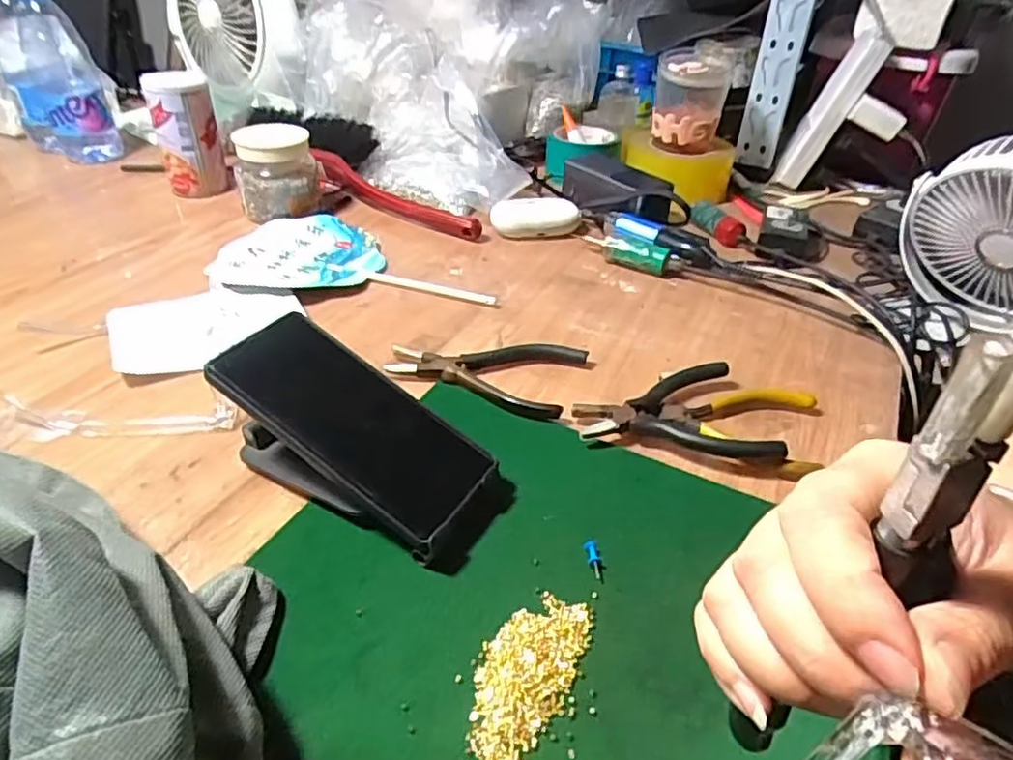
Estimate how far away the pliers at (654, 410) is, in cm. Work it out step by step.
Opposite edges: (573, 415), (785, 443)
Real size across the line of sight ~ 14.2 cm
Apparent size = sqrt((785 - 573)**2 + (443 - 415)**2) = 214 px
Focal length ~ 640 px
Depth = focal length * real size / apparent size = 640 * 14.2 / 214 = 42.5 cm
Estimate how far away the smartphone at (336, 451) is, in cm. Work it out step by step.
Opposite edges: (211, 359), (449, 537)
Real size across the line of sight ~ 17.3 cm
Apparent size = sqrt((449 - 211)**2 + (537 - 359)**2) = 297 px
Depth = focal length * real size / apparent size = 640 * 17.3 / 297 = 37.3 cm
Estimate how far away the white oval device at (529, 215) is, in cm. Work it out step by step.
Opposite edges: (489, 219), (581, 216)
Real size across the line of sight ~ 9.4 cm
Apparent size = sqrt((581 - 489)**2 + (219 - 216)**2) = 92 px
Depth = focal length * real size / apparent size = 640 * 9.4 / 92 = 65.4 cm
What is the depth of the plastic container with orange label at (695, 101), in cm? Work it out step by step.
Opposite edges: (688, 48), (688, 153)
Real size across the line of sight ~ 11.8 cm
Apparent size = 153 - 48 = 105 px
Depth = focal length * real size / apparent size = 640 * 11.8 / 105 = 71.9 cm
